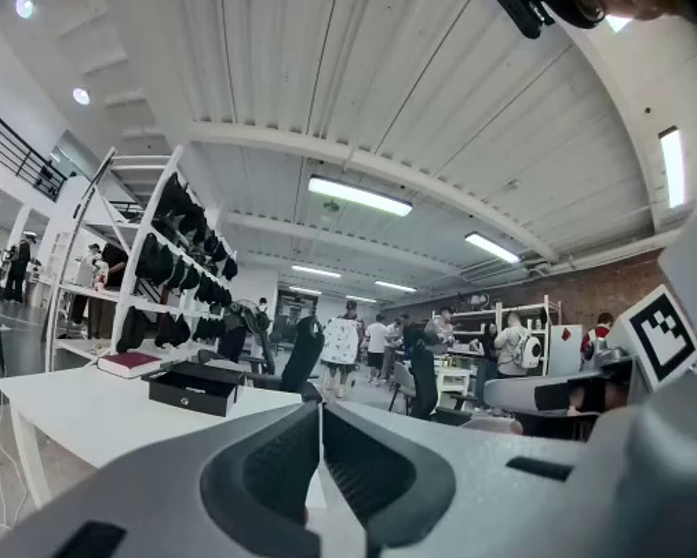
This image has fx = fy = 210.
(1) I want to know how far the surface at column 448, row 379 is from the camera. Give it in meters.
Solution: I'd estimate 2.354 meters.
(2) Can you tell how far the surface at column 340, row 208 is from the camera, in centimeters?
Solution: Maybe 303.5 centimeters.
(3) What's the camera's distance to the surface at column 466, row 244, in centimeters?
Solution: Close to 352.5 centimeters.
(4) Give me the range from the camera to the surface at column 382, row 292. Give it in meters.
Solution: 5.120 meters.
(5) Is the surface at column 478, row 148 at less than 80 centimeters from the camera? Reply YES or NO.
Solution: NO.
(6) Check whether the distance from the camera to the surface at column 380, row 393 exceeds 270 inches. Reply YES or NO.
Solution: NO.
